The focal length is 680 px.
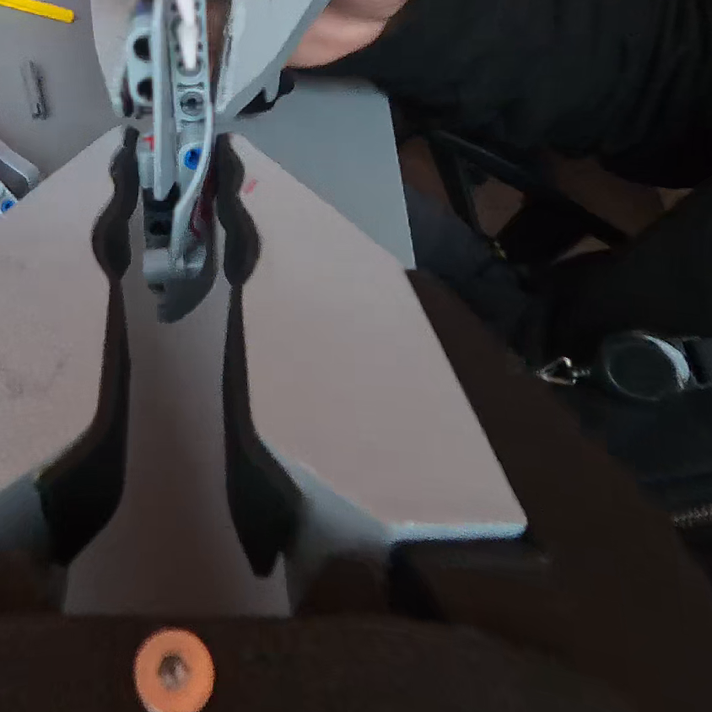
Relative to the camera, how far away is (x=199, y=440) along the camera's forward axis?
203 millimetres

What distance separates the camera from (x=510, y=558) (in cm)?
7.3

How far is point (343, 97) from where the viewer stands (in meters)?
0.330

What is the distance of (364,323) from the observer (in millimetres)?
90

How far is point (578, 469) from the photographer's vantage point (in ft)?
0.266

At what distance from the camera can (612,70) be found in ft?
1.225
